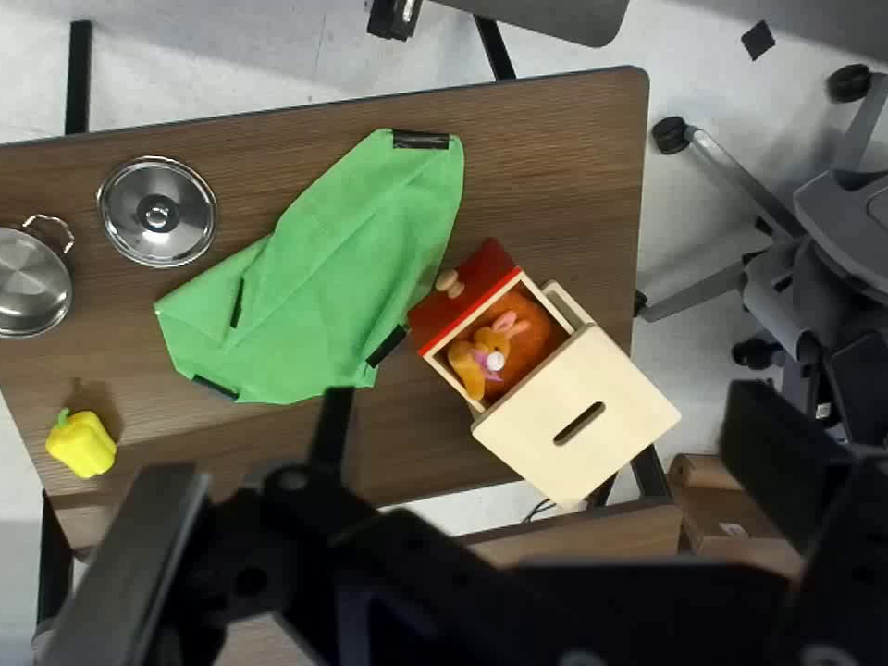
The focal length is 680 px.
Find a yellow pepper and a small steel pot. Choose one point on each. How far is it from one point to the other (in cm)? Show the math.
Yellow pepper: at (82, 447), depth ≈ 63.5 cm
Small steel pot: at (5, 280), depth ≈ 58.8 cm
Offset across the image ≈ 15.8 cm
Depth offset = 63.5 - 58.8 = 4.7 cm
Total distance = √(offset across the image² + depth offset²) = √(15.8² + 4.7²) = 16.5 cm
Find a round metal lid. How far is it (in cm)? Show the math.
Location: (156, 202)
Edges: (119, 251), (196, 173)
Apparent size = √((196 - 119)² + (251 - 173)²) = 110 px
Physical size ≈ 9.7 cm
Distance = focal length · physical size / apparent size = 680 · 9.7 / 110 = 60.0 cm
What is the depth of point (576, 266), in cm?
67.3
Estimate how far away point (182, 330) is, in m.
0.628
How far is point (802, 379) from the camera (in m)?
0.921
